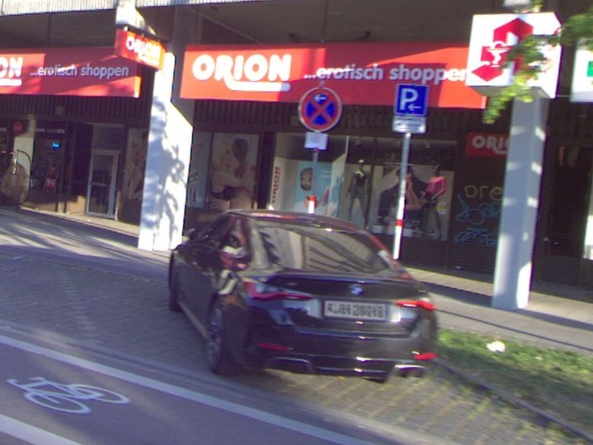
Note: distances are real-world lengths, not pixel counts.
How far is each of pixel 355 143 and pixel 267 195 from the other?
3.17 m

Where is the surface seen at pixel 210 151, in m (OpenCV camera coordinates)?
(-2.50, -1.99, 22.20)

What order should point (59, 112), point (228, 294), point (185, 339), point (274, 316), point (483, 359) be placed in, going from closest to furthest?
point (274, 316), point (228, 294), point (185, 339), point (483, 359), point (59, 112)

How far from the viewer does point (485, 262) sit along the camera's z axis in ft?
63.0

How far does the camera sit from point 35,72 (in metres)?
17.8

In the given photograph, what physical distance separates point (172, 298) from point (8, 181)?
16.1 meters

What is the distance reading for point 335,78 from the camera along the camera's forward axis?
1481 centimetres

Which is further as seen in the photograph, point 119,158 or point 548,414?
point 119,158

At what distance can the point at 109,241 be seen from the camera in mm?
17534

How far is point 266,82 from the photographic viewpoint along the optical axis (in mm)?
15345

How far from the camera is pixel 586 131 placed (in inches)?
730

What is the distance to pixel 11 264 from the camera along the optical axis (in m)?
12.5

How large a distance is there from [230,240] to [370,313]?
189 cm

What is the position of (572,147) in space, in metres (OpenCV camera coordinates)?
(5.89, -1.61, 18.55)

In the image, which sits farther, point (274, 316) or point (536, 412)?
point (536, 412)

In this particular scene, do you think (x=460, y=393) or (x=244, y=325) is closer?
(x=244, y=325)

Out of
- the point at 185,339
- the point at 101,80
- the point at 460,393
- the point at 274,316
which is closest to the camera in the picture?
the point at 274,316

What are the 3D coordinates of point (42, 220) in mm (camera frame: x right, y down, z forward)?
(-7401, -41, 21361)

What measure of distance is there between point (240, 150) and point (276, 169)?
121 centimetres

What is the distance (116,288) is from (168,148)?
588 centimetres

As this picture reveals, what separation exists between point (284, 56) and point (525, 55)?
870cm

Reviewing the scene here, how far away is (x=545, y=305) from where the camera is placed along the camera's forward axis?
1497cm

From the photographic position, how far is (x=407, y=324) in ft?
21.6
